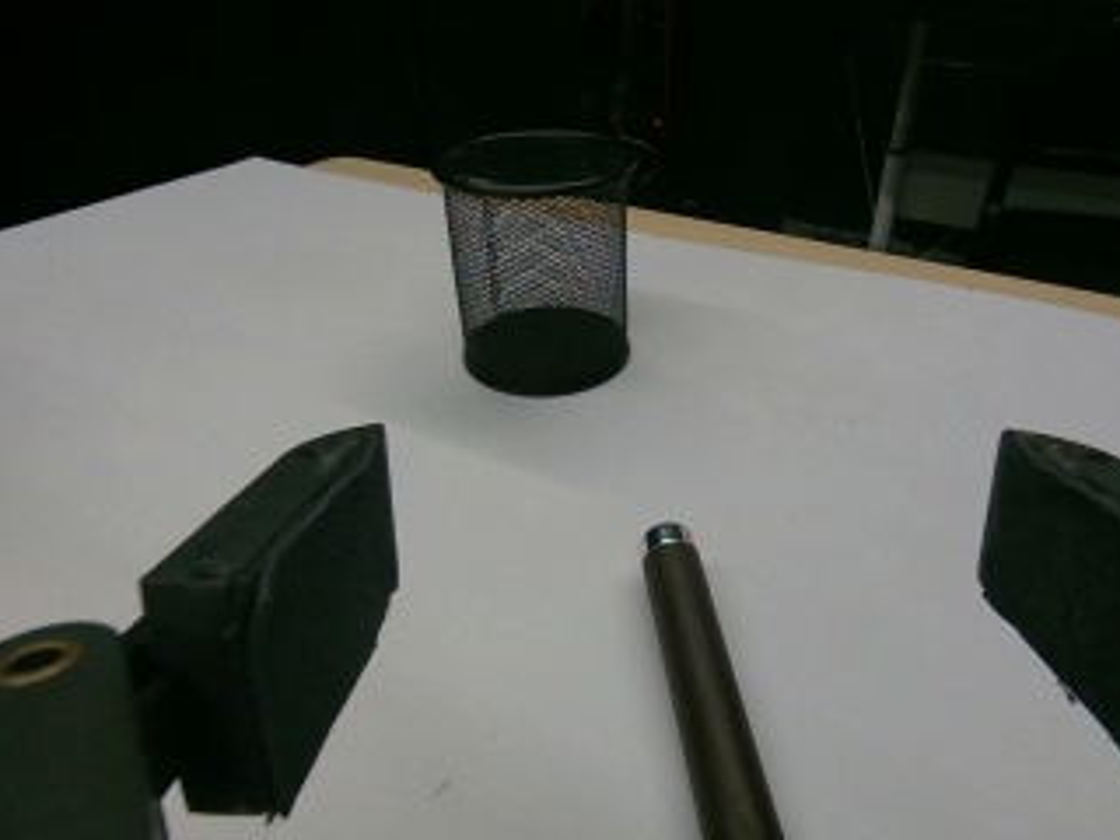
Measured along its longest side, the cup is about 12.7 centimeters.
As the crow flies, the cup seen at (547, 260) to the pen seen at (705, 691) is 18.6 centimeters.
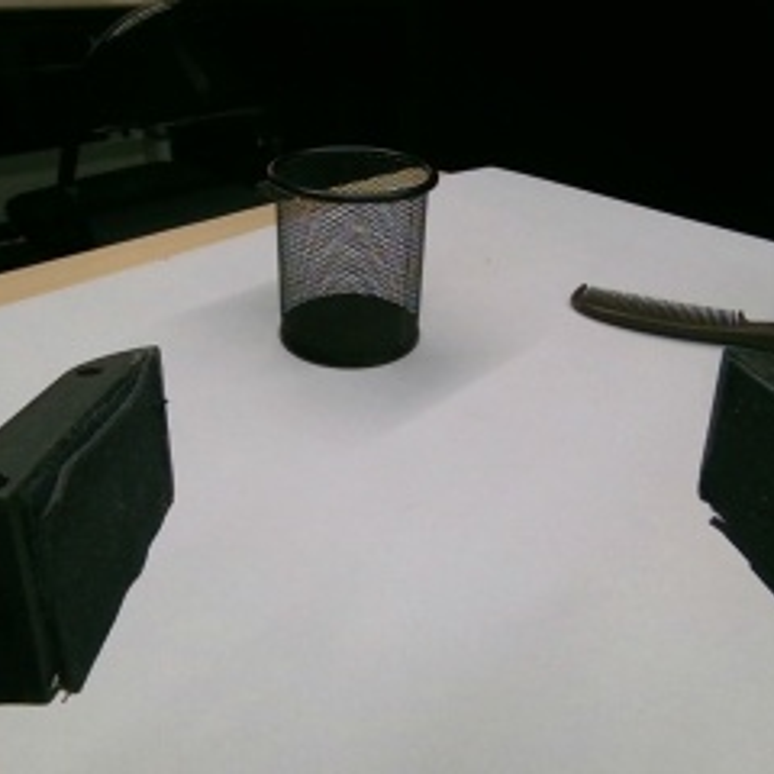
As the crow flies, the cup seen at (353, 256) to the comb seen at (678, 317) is 21.3 centimeters.
